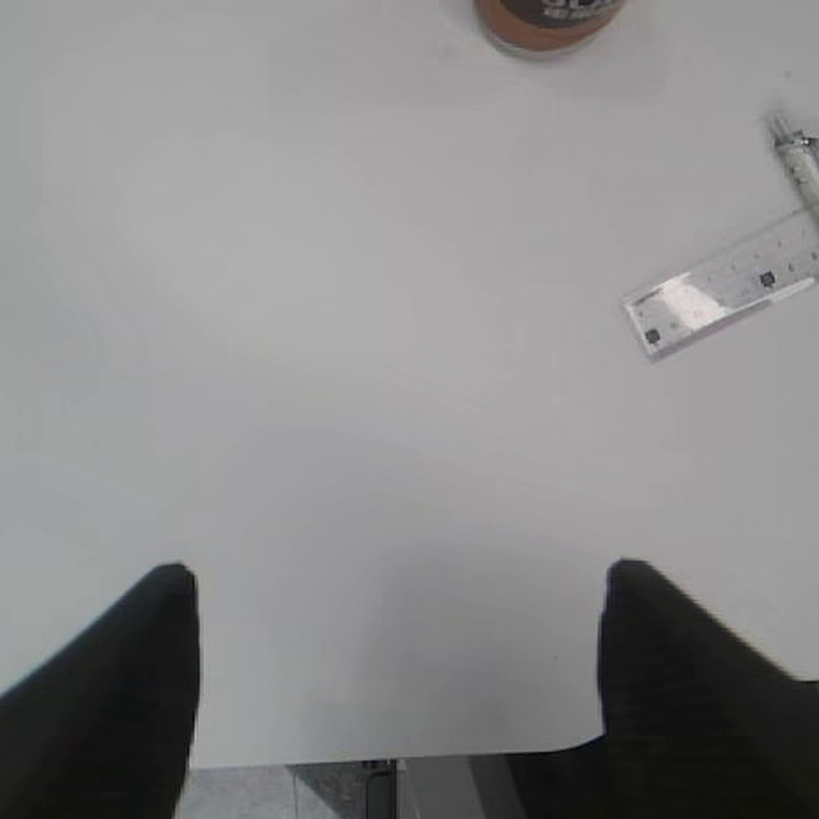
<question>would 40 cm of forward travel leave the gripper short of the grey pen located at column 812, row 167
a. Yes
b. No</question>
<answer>b</answer>
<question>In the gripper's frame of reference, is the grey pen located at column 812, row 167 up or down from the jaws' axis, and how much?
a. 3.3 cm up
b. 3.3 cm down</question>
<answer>a</answer>
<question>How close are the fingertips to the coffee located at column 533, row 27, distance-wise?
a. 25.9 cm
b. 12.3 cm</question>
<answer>a</answer>
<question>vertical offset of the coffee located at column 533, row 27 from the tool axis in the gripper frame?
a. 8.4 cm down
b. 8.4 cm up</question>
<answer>b</answer>
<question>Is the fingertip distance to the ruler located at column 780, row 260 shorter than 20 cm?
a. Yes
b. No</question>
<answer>b</answer>
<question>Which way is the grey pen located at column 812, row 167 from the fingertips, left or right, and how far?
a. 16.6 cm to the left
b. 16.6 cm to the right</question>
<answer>b</answer>
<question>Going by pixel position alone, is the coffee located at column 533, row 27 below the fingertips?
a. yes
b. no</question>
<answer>b</answer>
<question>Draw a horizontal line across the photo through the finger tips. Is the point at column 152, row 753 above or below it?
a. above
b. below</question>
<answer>b</answer>
